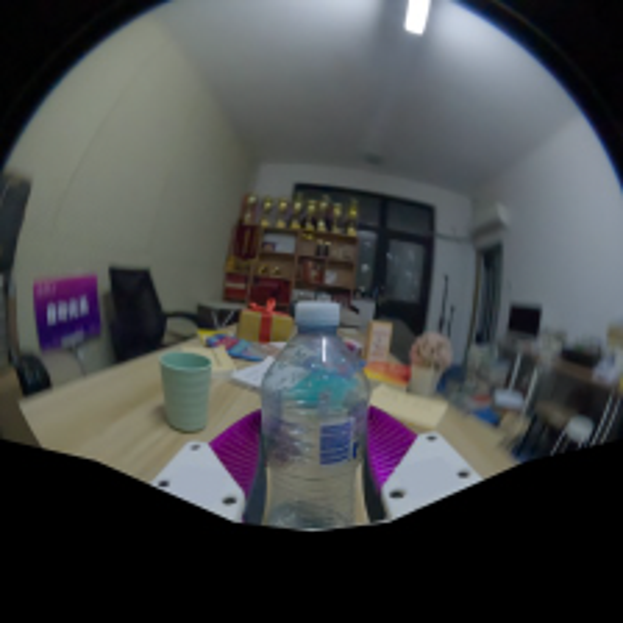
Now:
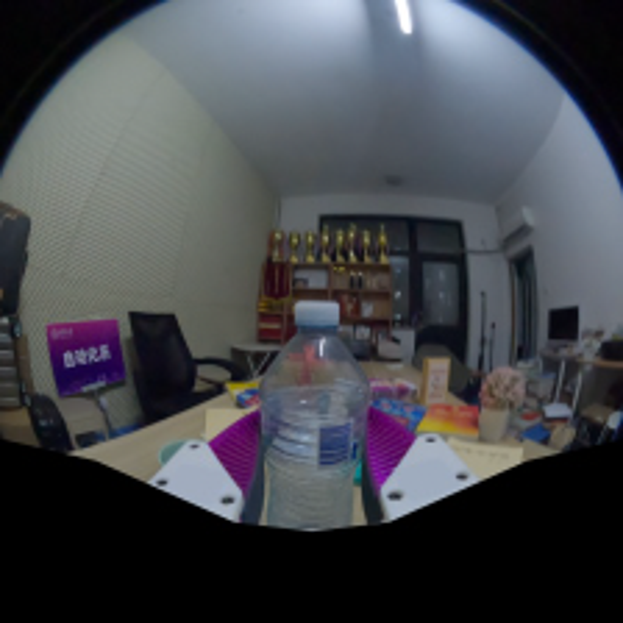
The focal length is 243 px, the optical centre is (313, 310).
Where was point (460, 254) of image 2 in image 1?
[428, 237]
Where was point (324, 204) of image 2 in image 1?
[300, 173]
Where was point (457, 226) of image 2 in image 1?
[429, 210]
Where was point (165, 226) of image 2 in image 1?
[147, 186]
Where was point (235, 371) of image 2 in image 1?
[201, 322]
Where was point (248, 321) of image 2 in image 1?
[216, 279]
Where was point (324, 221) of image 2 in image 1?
[298, 189]
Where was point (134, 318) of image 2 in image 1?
[114, 275]
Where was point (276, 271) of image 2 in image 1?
[247, 233]
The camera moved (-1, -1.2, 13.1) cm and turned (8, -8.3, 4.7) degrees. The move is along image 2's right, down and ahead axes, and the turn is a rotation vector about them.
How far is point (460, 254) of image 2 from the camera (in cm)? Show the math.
In image 1: (428, 237)
Lens distortion: too large to triangulate
Estimated depth: about 304.5 cm
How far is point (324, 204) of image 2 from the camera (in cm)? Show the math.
In image 1: (300, 173)
Lens distortion: too large to triangulate
Estimated depth: about 346.6 cm
